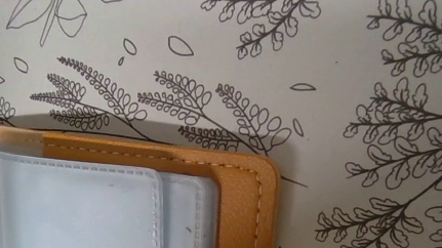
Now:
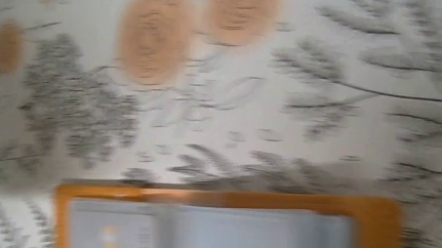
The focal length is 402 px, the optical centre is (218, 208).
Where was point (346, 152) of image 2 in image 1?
[295, 77]
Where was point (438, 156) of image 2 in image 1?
[438, 89]
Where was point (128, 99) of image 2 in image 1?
out of view
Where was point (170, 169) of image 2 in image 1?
[31, 96]
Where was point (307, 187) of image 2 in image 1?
[233, 130]
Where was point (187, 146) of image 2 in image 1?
[57, 60]
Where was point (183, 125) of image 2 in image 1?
[50, 27]
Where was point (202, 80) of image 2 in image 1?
out of view
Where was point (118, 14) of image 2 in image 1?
out of view
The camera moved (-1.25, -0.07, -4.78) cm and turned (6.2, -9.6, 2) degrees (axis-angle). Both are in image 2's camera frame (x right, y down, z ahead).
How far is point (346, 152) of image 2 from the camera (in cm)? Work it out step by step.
In image 1: (295, 77)
Lens distortion: small
With the camera's turn undone = (295, 77) rotated by (-6.2, 9.6, -2) degrees = (360, 115)
Shift in y = 115 - 152 = -37 px
Pixels from centre = 115 - 208 = -93 px
Depth = (focal length · move down - pixels from centre · move ahead) / shift = (402 · (-0.07) - (-93) · (-4.78)) / (-37) = (-28.14 - 444.54) / (-37) = -472.68 / (-37) = 12.8 cm
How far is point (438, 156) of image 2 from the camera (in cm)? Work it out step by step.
In image 1: (438, 89)
Lens distortion: small
With the camera's turn undone = (438, 89) rotated by (-6.2, 9.6, -2) degrees = (523, 115)
Shift in x = 523 - 438 = 85 px
Pixels from centre = 523 - 218 = 305 px
Depth = (focal length · move right - pixels from centre · move ahead) / shift = (402 · (-1.25) - 305 · (-4.78)) / 85 = (-502.5 - (-1457.9)) / 85 = 955.4 / 85 = 11.2 cm
